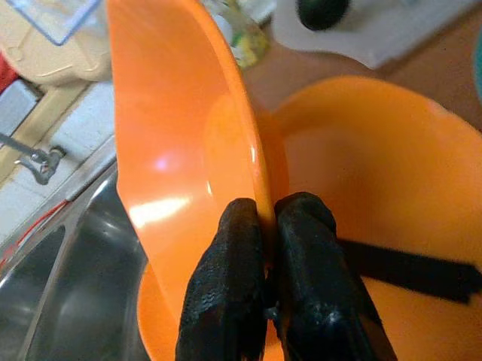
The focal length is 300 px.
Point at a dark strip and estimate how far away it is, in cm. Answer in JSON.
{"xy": [410, 269], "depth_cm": 13.4}
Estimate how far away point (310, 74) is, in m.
0.300
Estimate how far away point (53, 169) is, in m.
0.579
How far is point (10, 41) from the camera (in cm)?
47.7
